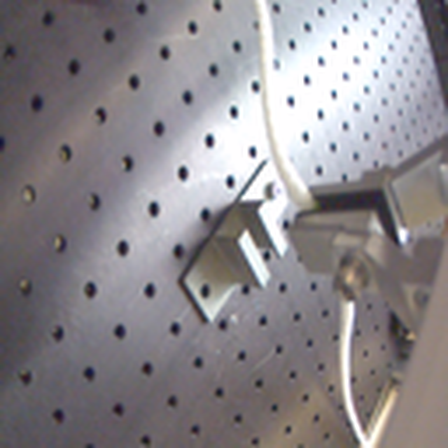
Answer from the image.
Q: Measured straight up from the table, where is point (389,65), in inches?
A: Its height is 0.0 inches.
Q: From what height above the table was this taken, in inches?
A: The camera is at 7.4 inches.
